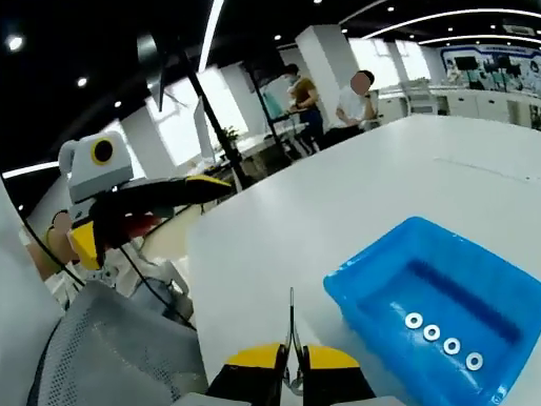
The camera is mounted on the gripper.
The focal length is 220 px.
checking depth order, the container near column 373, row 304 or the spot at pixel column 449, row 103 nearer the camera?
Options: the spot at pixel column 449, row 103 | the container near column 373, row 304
the container near column 373, row 304
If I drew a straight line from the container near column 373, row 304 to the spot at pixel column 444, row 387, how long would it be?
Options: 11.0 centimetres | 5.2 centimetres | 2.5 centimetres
11.0 centimetres
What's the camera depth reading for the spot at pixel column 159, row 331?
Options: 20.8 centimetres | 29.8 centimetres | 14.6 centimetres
20.8 centimetres
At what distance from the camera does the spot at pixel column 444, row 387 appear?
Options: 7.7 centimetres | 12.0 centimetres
7.7 centimetres
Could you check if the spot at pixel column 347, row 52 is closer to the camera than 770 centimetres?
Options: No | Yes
Yes
